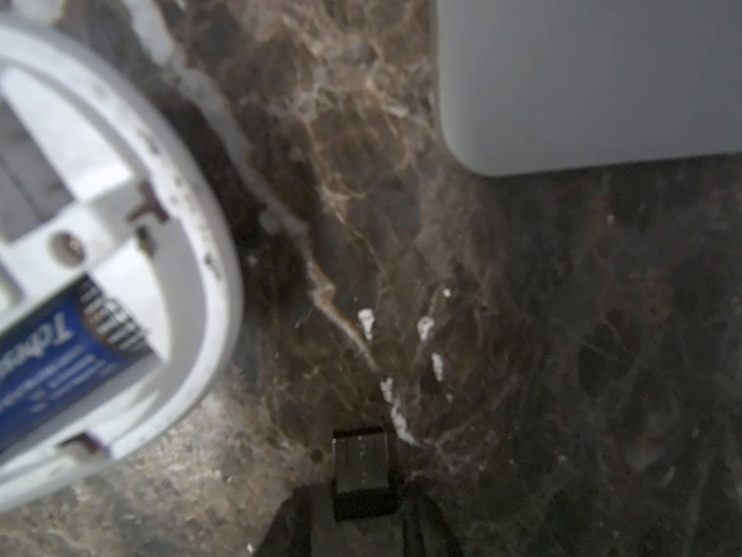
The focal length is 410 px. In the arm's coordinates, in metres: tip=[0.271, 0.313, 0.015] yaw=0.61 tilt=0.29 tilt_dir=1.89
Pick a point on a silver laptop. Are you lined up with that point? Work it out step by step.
Silver laptop: pixel (668, 30)
Going straight down, the gripper lands at: (355, 513)
Gap right in the picture: about 0.053 m
Gap up in the picture: about 0.096 m
Picture right, in the arm's axes = (cos(yaw), sin(yaw)) = (cos(0.61), sin(0.61)) = (0.820, 0.573)
Picture up, in the arm's axes = (-sin(yaw), cos(yaw)) = (-0.573, 0.820)
Move = gap right * picture right + gap up * picture up = 0.053 * (0.820, 0.573) + 0.096 * (-0.573, 0.820) = (-0.012, 0.109) m
Target = tip + move = (0.271, 0.313) + (-0.012, 0.109) = (0.259, 0.422) m
Distance to move = sqrt((-0.012)^2 + 0.109^2) = 0.110 m
Lined up (within 0.02 m)? 0.110 >= 0.02, so no
